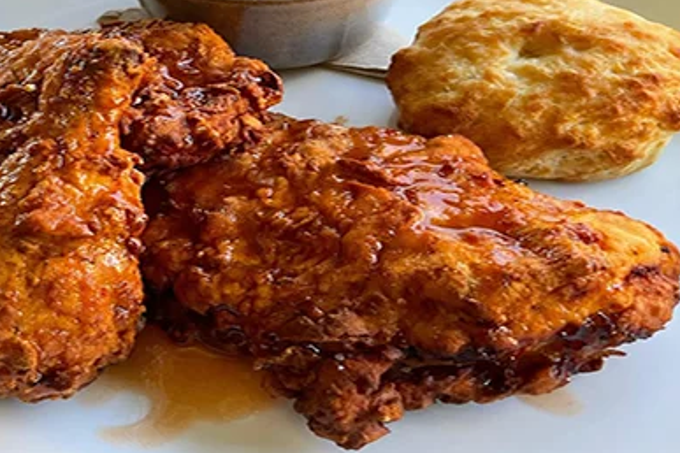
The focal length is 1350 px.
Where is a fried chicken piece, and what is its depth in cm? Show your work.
Pixel: (396, 271)
Edges: (148, 244), (675, 302)
Apparent size = √((675 - 148)² + (302 - 244)²) = 530 px
Physical size ≈ 12.8 cm
Distance from the camera = focal length · physical size / apparent size = 1350 · 12.8 / 530 = 32.6 cm
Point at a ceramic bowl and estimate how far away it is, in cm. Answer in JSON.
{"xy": [273, 13], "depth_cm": 40.0}
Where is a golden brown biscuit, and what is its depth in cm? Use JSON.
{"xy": [550, 83], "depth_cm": 37.8}
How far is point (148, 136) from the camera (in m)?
0.35
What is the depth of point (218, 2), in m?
0.40
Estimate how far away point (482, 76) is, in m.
0.38
